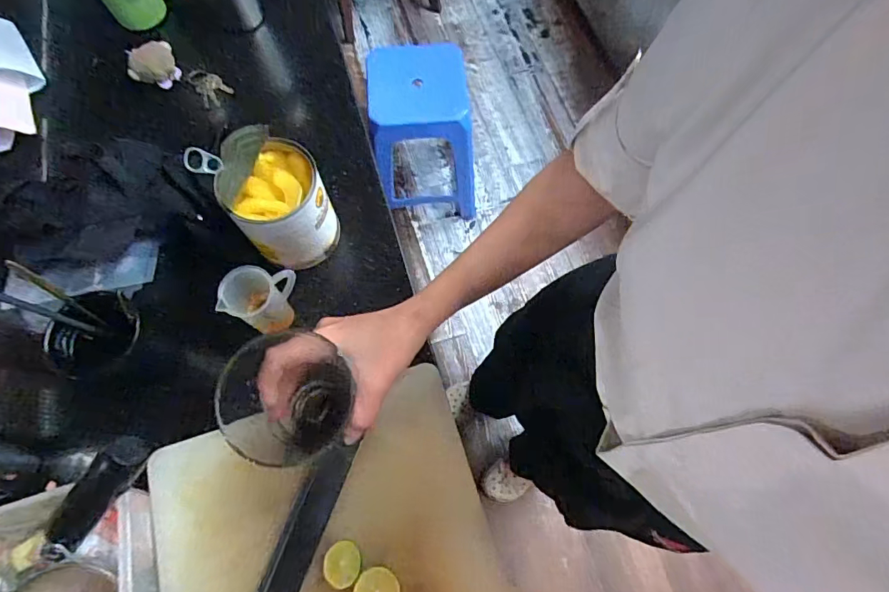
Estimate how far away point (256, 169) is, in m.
0.458
